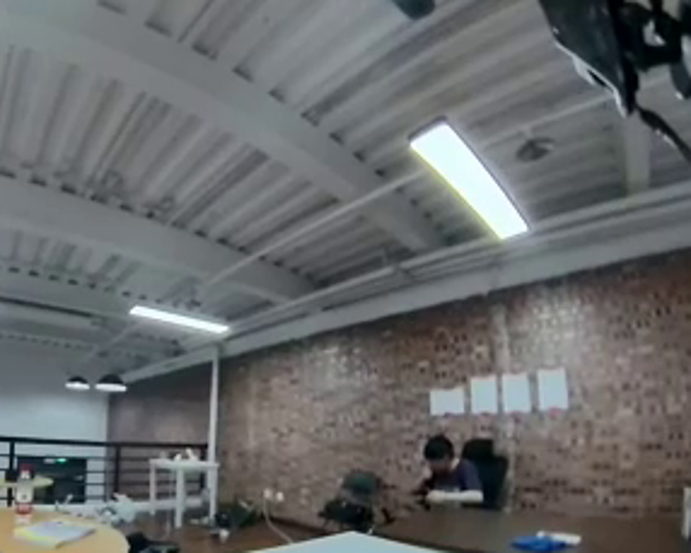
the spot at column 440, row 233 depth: 357 cm
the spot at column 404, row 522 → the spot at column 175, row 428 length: 410 cm
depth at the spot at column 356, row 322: 404 cm
